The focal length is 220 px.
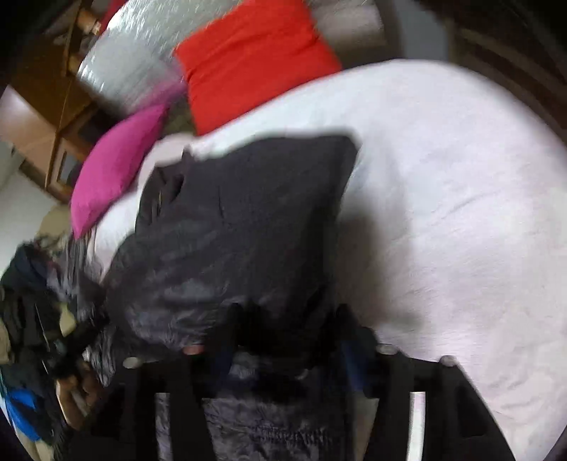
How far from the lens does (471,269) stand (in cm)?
10.6

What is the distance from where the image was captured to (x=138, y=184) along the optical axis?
1.296 feet

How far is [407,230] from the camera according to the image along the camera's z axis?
14.0cm

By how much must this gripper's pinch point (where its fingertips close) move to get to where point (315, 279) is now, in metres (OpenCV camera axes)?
(0.013, -0.020, -0.020)

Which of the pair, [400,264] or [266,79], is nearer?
[400,264]

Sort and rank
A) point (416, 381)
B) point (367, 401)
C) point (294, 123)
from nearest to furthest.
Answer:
point (416, 381)
point (367, 401)
point (294, 123)

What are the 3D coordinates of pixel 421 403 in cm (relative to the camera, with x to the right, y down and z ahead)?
(8.0, 9.4, 8.5)

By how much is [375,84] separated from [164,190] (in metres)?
0.403

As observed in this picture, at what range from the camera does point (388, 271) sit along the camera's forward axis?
0.135m

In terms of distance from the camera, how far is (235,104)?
422 mm

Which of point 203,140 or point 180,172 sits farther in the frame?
point 203,140

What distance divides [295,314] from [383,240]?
0.087 metres

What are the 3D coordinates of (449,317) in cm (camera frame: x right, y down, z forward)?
(10.2, 4.5, 10.4)

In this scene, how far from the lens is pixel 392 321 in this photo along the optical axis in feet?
0.394

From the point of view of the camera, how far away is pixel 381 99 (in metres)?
0.223

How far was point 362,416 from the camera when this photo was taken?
9.1 centimetres

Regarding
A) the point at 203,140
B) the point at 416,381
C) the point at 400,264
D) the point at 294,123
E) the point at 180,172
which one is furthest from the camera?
the point at 203,140

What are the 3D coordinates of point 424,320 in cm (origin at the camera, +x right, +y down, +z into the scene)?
(8.6, 4.6, 11.2)

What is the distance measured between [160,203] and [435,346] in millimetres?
417

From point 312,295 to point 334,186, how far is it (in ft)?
0.234

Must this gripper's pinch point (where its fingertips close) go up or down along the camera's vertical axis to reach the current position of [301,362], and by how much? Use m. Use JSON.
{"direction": "down", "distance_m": 0.023}

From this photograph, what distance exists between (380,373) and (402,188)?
5.68 inches

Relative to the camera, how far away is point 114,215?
0.436 metres

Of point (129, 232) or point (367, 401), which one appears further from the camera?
point (129, 232)

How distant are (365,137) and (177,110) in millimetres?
768

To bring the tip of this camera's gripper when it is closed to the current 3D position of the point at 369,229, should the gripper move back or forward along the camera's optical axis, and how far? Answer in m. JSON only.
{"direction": "forward", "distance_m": 0.025}

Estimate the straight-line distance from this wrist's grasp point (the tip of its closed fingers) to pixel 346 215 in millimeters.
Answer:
87
